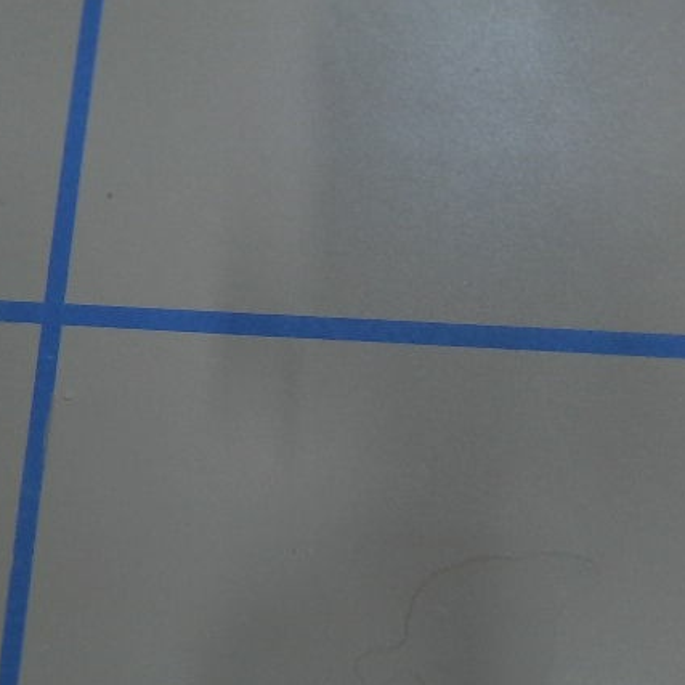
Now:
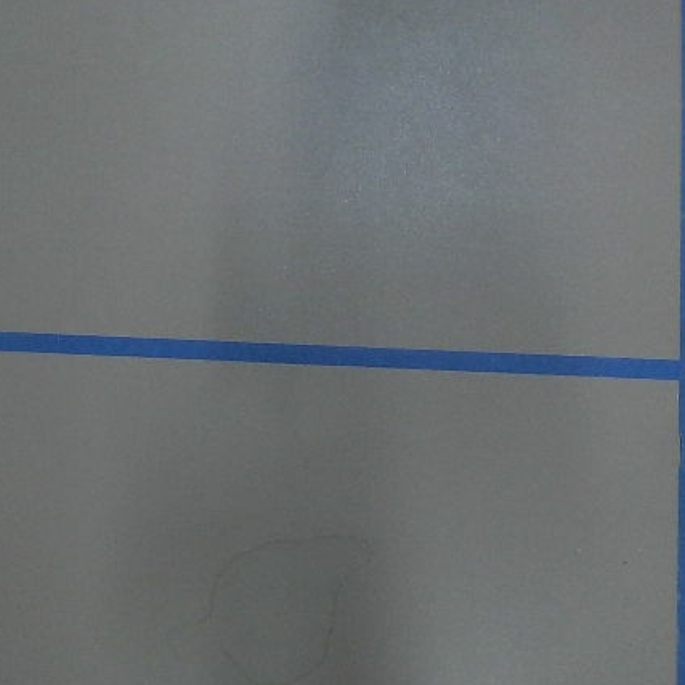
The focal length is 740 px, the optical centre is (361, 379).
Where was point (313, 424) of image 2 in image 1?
[526, 419]
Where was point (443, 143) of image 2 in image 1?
[680, 87]
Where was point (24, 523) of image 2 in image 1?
[190, 527]
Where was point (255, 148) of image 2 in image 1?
[454, 96]
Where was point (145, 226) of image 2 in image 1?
[325, 188]
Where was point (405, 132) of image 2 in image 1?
[633, 75]
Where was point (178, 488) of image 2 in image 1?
[367, 491]
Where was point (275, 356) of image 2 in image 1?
[479, 339]
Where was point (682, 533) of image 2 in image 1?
out of view
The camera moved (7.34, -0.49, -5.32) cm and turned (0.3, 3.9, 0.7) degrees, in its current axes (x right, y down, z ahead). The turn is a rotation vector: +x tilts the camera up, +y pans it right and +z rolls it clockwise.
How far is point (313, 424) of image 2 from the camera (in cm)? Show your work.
Same point in image 1: (526, 419)
Lens distortion: small
Corrected for the turn = (526, 419) rotated by (-0.3, -3.9, -0.7) degrees = (474, 421)
Shift in x = 474 − 313 = 161 px
Pixels from centre = 474 − 361 = 113 px
Depth = (focal length × move right − pixels from centre × move ahead) ÷ shift = (740 × 7.34 − 113 × (-5.32)) ÷ 161 = (5431.6 − (-601.16)) ÷ 161 = 6032.76 ÷ 161 = 37.5 cm
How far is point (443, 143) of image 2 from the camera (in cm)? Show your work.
Same point in image 1: (680, 87)
Lens distortion: small
Corrected for the turn = (680, 87) rotated by (-0.3, -3.9, -0.7) degrees = (618, 96)
Shift in x = 618 − 443 = 175 px
Pixels from centre = 618 − 361 = 257 px
Depth = (focal length × move right − pixels from centre × move ahead) ÷ shift = (740 × 7.34 − 257 × (-5.32)) ÷ 175 = (5431.6 − (-1367.24)) ÷ 175 = 6798.84 ÷ 175 = 38.9 cm
